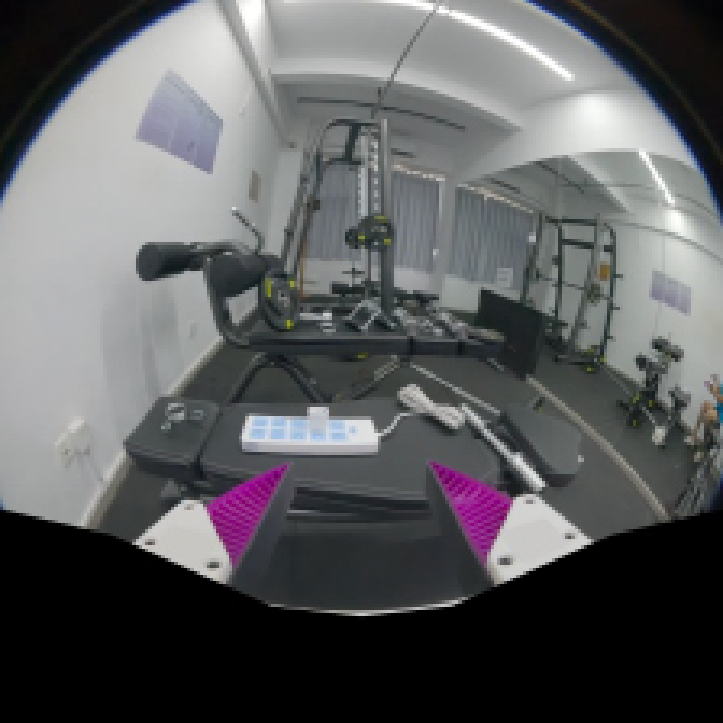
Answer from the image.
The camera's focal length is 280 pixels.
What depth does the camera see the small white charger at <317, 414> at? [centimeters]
58.8 cm
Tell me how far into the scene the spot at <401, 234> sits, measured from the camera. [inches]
177.1 in
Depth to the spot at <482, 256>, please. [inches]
189.7 in
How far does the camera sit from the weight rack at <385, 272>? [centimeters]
240.4 cm
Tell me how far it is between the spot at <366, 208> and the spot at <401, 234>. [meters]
1.106 m
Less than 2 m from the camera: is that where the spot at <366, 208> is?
No
